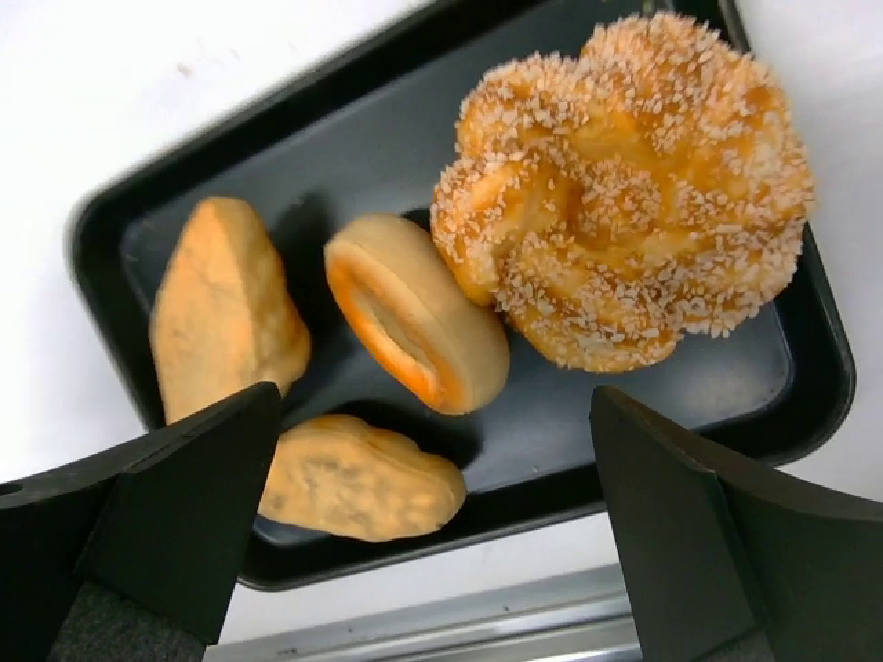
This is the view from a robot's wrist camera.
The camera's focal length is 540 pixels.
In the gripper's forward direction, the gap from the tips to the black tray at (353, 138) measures 159 mm.
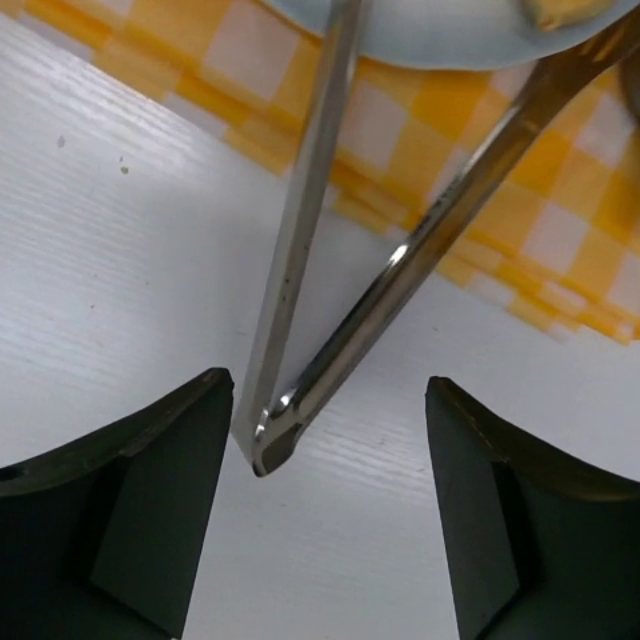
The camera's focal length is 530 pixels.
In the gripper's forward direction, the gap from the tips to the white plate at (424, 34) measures 94 mm.
